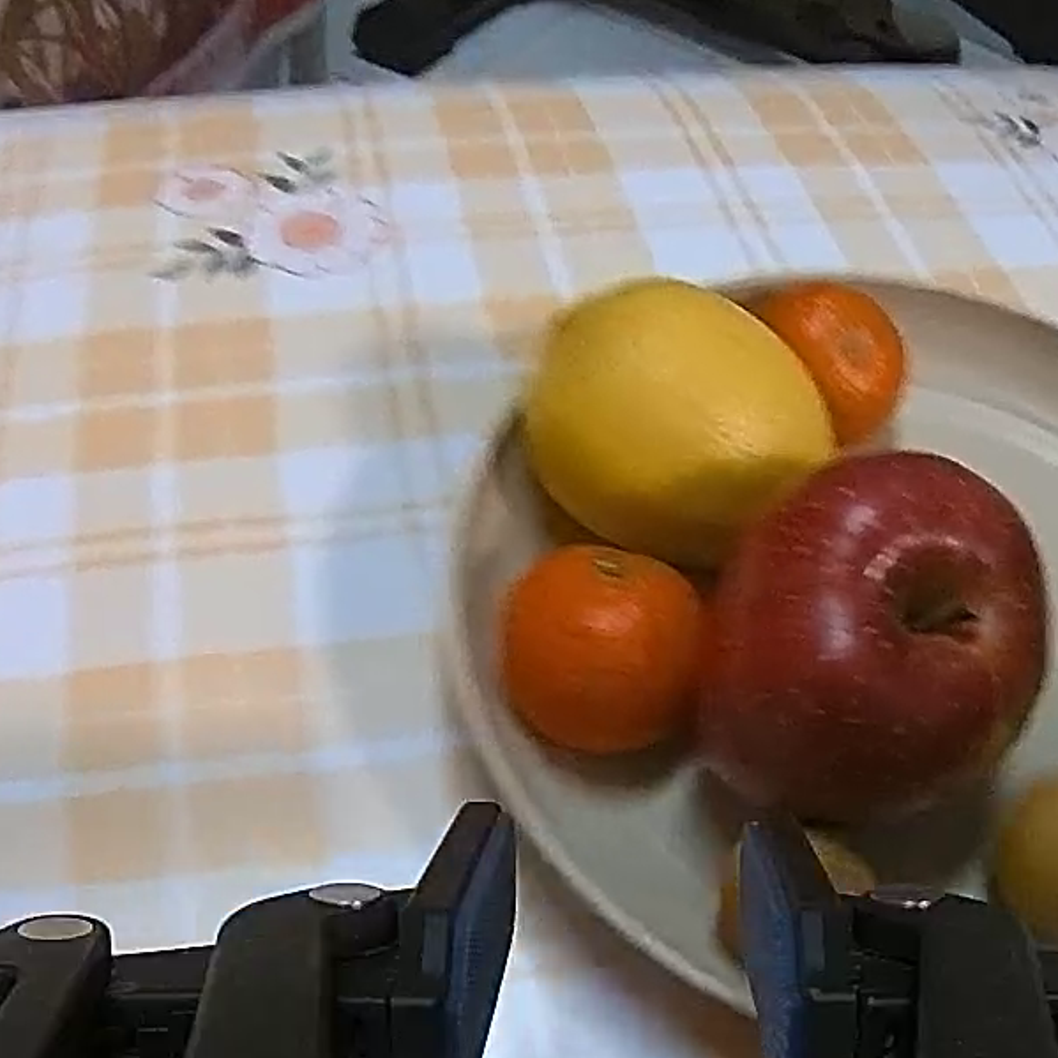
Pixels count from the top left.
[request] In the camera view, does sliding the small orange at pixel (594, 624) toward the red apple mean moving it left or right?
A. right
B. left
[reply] A
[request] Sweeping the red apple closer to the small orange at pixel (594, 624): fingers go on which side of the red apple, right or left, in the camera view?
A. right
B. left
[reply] A
